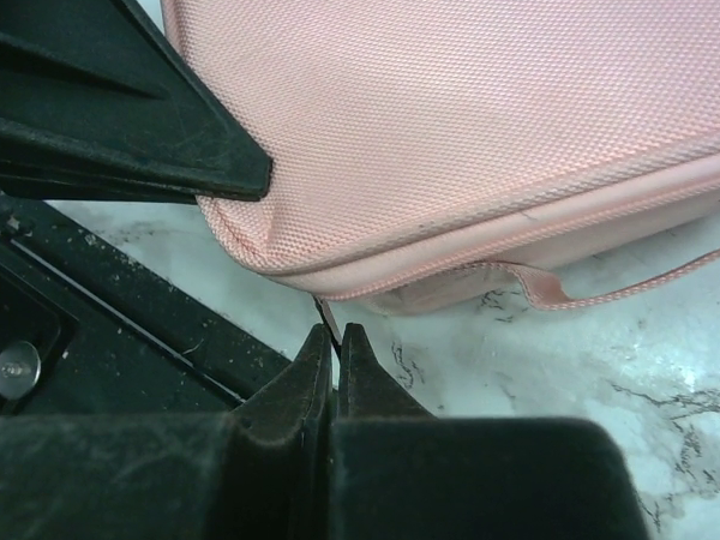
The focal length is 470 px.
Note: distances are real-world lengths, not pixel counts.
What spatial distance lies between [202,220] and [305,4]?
0.447ft

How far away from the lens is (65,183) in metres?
0.13

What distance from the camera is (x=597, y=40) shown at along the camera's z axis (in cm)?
11.2

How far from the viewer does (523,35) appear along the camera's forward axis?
0.12 meters

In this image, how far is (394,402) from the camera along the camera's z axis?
0.277 feet

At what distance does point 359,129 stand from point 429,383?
0.397 feet

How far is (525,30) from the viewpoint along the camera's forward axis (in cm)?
11.8

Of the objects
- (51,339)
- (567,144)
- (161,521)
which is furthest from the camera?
(51,339)

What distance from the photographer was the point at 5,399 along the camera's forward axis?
0.24 meters

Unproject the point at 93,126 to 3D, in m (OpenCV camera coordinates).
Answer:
(-0.068, -0.037, 0.120)

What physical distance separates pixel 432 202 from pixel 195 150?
0.07 m

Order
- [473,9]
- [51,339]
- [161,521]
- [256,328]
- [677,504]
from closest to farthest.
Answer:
[161,521]
[473,9]
[677,504]
[256,328]
[51,339]

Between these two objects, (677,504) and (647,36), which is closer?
(647,36)

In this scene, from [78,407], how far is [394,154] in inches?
8.58

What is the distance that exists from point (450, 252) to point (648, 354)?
0.413 feet

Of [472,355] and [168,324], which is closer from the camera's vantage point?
[472,355]

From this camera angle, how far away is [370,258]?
115 mm

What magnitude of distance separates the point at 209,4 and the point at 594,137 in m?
0.12

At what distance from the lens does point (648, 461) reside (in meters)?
0.18

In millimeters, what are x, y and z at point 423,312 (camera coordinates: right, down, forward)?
(28, 19, 209)

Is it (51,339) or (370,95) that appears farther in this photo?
(51,339)

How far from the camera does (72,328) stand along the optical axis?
0.25 metres

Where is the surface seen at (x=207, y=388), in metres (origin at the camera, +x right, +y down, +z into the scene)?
(-0.075, 0.058, 0.230)
